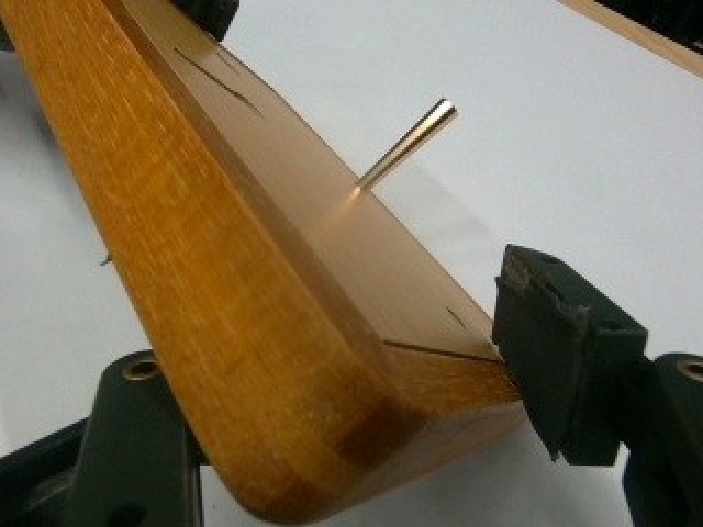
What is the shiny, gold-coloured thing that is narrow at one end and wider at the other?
A tapered metal pin
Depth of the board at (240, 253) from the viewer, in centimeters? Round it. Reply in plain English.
The range from the camera to the board at (240, 253) is 6 cm.
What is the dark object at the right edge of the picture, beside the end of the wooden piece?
A gripper finger
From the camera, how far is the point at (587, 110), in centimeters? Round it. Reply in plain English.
In camera coordinates, the point at (587, 110) has a depth of 27 cm.
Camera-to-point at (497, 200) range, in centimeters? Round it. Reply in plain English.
Measured from the camera, the point at (497, 200) is 21 cm away.
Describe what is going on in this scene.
A wooden piece with a glossy orange-brown rim and a paler inner face sits between dark gripper fingers. A shiny, tapered metal pin sticks up from its inner face. Behind it is a plain, pale surface, with a strip of light wood in the upper right corner.
